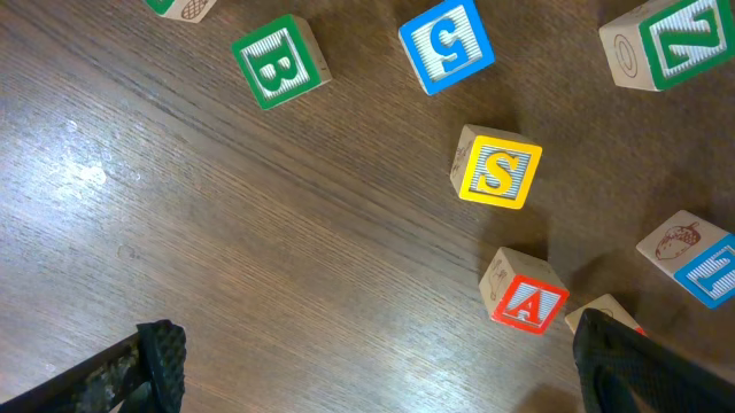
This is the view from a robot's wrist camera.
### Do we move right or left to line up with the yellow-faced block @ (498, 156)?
Looks like right.

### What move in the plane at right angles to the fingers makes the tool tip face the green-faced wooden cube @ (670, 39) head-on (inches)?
It needs 4.6 in right and 2.7 in up.

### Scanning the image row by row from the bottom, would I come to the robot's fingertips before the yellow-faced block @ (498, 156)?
Yes.

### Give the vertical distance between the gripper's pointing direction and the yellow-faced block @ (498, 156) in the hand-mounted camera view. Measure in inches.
Shift 0.8 in up to line up.

